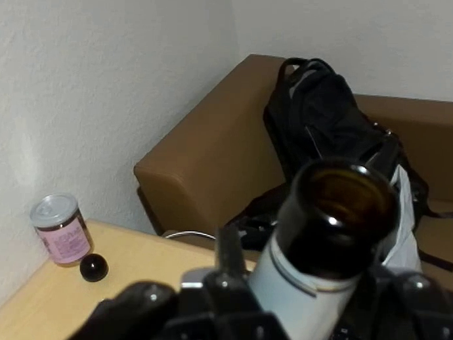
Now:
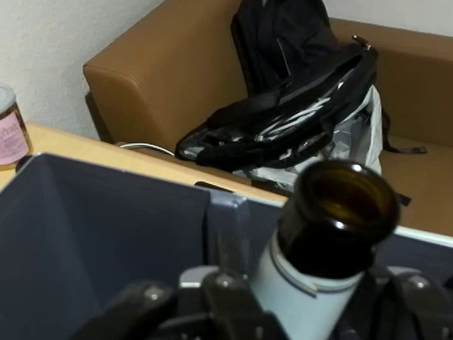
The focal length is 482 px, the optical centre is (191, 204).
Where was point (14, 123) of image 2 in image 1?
[77, 227]
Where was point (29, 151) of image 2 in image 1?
[90, 248]
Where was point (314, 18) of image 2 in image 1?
[341, 102]
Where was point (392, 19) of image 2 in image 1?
[418, 92]
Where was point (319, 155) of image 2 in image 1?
hidden
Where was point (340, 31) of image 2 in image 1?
[368, 107]
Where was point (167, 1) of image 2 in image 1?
[204, 100]
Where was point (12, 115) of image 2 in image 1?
[75, 220]
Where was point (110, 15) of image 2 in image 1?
[155, 118]
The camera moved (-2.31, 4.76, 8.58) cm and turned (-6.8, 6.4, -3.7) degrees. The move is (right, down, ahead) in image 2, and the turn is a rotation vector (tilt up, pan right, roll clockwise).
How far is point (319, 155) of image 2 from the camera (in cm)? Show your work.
In image 1: hidden, so can't triangulate
Estimated depth ≈ 82.1 cm
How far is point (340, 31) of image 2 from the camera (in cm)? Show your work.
In image 1: (368, 107)
Lens distortion: small
Without the rotation = (368, 107) rotated by (6.8, -6.4, 3.7) degrees = (321, 60)
Disparity in y = 60 - 31 = 29 px
Pixels from centre = 60 - 204 = -144 px
Depth = (focal length * move down - pixels from centre * move ahead) / disparity = (482 * 4.76 - (-144) * 8.58) / 29 = (2294.32 - (-1235.52)) / 29 = 3529.84 / 29 = 121.7 cm
